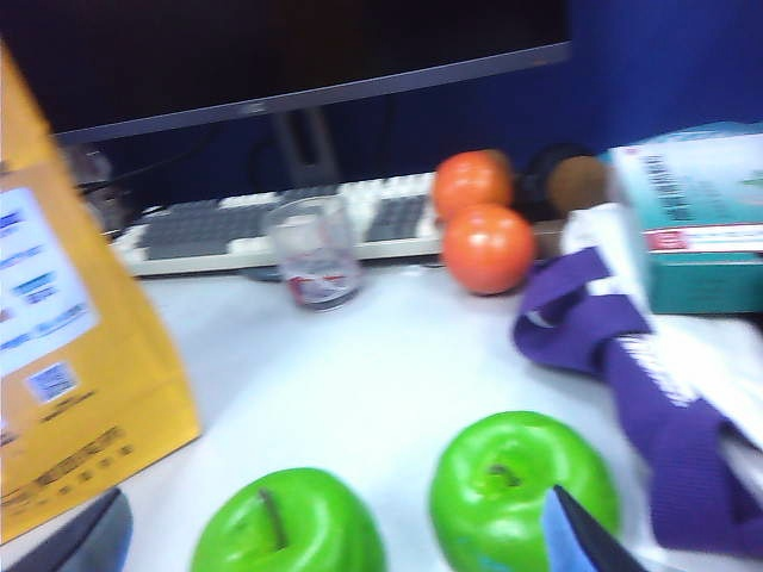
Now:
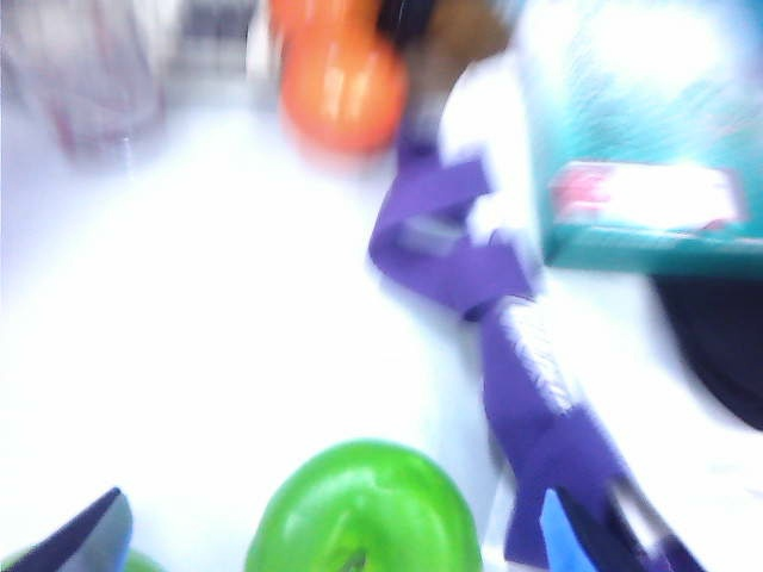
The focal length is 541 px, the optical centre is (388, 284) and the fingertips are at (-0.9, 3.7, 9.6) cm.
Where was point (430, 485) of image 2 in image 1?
[563, 428]
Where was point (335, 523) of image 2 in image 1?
[487, 456]
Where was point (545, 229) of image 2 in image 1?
[649, 282]
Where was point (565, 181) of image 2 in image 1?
[655, 239]
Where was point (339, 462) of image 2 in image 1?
[488, 422]
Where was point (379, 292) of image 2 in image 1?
[525, 374]
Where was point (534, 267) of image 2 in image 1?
[645, 312]
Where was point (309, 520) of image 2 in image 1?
[466, 458]
